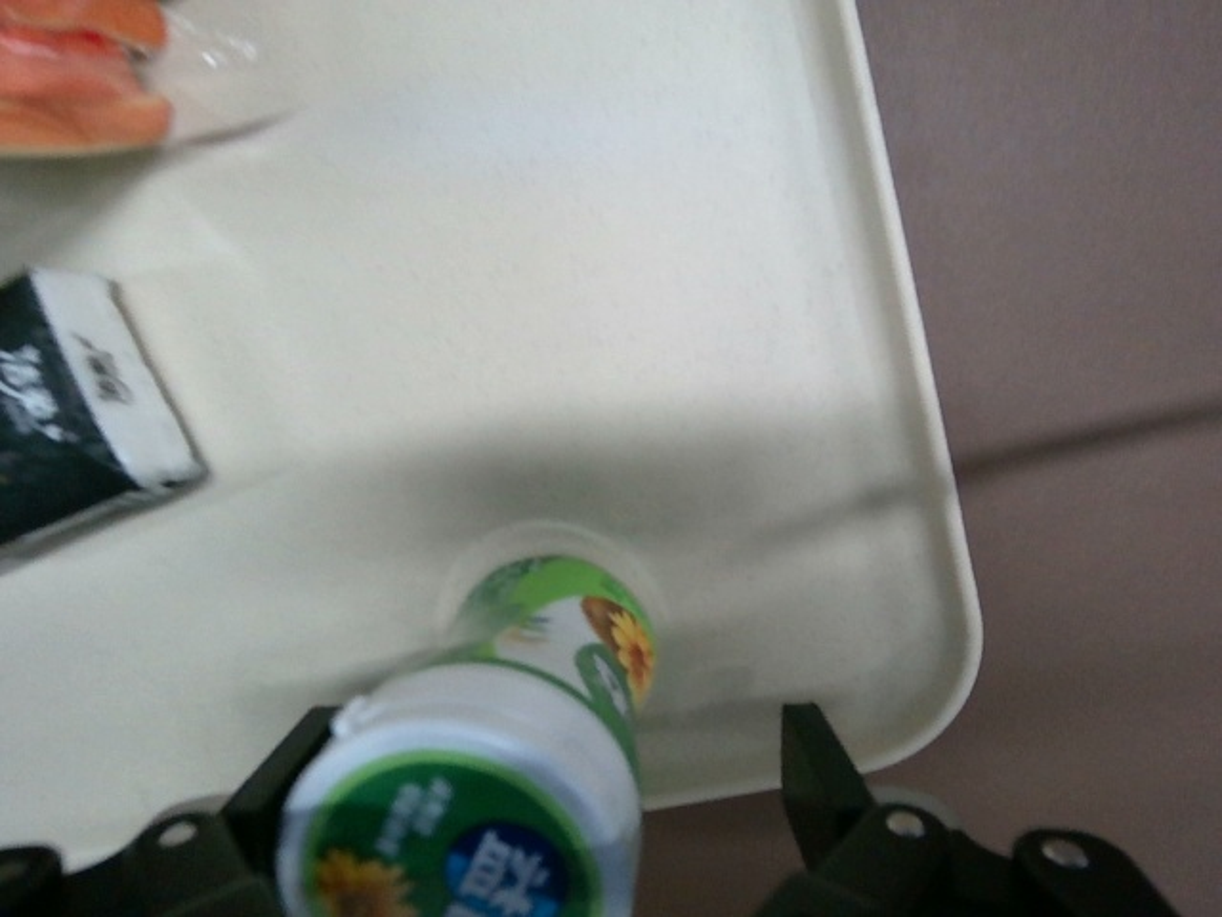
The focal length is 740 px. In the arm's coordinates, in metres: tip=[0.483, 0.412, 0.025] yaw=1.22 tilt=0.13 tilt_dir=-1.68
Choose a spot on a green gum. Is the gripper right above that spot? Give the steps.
Green gum: at (478, 784)
Where the gripper would land: (598, 649)
Error right in the image ≈ -0.001 m
Error up in the image ≈ 0.021 m (measured in the arm's xy plane; from this camera angle, the point appears below the landing spot)
Image right, in the arm's axes = (cos(yaw), sin(yaw)) = (cos(1.22), sin(1.22)) = (0.344, 0.939)
Image up, in the arm's axes = (-sin(yaw), cos(yaw)) = (-0.939, 0.344)
Move = error right * image right + error up * image up = -0.001 * (0.344, 0.939) + 0.021 * (-0.939, 0.344) = (-0.020, 0.006) m
Goal = tip + move = (0.483, 0.412) + (-0.020, 0.006) = (0.463, 0.418) m
Distance to move = sqrt((-0.020)^2 + 0.006^2) = 0.021 m
Lined up (within 0.02 m)? 0.021 >= 0.02, so no
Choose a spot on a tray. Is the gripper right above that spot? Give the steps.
Tray: at (573, 287)
Where the gripper would land: (598, 649)
Error right in the image ≈ -0.004 m
Error up in the image ≈ 0.090 m
Image right, in the arm's axes = (cos(yaw), sin(yaw)) = (cos(1.22), sin(1.22)) = (0.344, 0.939)
Image up, in the arm's axes = (-sin(yaw), cos(yaw)) = (-0.939, 0.344)
Move = error right * image right + error up * image up = -0.004 * (0.344, 0.939) + 0.090 * (-0.939, 0.344) = (-0.086, 0.027) m
Goal = tip + move = (0.483, 0.412) + (-0.086, 0.027) = (0.397, 0.439) m
Distance to move = sqrt((-0.086)^2 + 0.027^2) = 0.090 m
Lined up (within 0.02 m)? 0.090 >= 0.02, so no
